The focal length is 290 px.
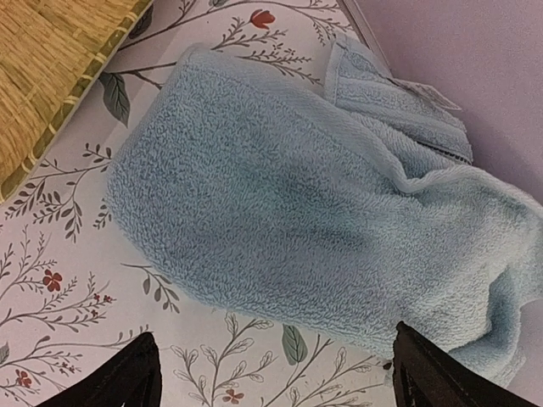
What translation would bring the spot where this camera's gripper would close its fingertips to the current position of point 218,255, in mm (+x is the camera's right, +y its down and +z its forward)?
(-25, -29, 31)

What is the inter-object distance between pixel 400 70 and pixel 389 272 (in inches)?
5.32

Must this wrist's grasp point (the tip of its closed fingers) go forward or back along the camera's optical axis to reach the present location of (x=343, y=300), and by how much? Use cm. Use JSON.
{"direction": "forward", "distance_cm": 2.3}

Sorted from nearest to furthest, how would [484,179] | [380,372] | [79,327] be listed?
[484,179] < [79,327] < [380,372]

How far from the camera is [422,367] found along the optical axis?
70 millimetres

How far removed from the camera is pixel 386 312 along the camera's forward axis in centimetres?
11.7

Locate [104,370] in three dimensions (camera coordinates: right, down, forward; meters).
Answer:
(-0.048, 0.048, 0.064)

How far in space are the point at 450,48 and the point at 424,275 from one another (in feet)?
0.448

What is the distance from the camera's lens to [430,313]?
11.7cm

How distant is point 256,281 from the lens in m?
0.118

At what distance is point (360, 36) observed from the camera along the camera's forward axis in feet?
0.534

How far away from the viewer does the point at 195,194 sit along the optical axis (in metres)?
0.135

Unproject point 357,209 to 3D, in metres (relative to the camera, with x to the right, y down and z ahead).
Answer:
(0.039, 0.003, 0.131)

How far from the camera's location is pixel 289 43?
0.156 m

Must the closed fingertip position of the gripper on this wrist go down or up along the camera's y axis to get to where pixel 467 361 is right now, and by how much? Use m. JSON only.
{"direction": "down", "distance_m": 0.034}

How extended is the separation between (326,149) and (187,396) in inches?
6.31

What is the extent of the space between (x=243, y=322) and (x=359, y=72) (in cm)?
15.4

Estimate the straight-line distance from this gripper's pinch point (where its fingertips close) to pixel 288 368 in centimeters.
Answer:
7.3

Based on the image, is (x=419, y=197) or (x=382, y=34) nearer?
(x=419, y=197)

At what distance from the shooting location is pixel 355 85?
5.67 inches

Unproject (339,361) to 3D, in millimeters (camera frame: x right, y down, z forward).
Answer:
(41, 98, 155)

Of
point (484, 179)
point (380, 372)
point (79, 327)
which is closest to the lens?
point (484, 179)

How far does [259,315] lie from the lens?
118 mm

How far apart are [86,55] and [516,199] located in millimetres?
230

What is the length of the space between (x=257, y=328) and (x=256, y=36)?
168 millimetres

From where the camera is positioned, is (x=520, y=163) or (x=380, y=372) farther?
(x=380, y=372)

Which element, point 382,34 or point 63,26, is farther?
point 382,34
